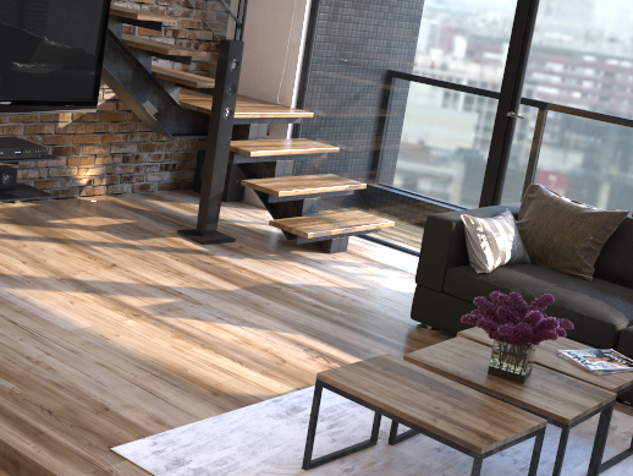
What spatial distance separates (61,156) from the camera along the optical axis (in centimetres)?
688

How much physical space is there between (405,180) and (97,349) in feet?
9.84

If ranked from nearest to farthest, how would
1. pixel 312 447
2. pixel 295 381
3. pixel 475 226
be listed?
1. pixel 312 447
2. pixel 295 381
3. pixel 475 226

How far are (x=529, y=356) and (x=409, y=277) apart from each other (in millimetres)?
2590

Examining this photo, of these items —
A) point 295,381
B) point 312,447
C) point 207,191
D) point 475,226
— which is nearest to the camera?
point 312,447

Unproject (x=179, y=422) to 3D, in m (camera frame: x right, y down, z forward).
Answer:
(-0.50, 0.67, 3.94)

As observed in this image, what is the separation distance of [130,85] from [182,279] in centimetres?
152

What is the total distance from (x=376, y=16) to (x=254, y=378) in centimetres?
329

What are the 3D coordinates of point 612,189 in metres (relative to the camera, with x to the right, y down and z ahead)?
(1.66, -0.28, 6.13)

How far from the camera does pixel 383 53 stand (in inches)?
275

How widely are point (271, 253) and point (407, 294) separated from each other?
0.89m

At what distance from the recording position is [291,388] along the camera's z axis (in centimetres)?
443

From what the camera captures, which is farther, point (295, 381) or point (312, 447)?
point (295, 381)

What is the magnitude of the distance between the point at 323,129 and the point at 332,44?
571mm

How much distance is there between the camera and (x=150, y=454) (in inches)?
143

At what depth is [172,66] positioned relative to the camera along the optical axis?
24.4 ft

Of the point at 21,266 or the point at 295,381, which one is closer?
the point at 295,381

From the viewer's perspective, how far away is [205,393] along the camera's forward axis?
13.9 feet

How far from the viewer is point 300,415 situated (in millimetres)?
4160

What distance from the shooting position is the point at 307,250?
6.67 metres

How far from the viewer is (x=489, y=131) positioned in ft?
21.5

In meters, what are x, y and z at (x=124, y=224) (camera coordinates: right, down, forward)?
(-1.18, -0.08, 6.59)
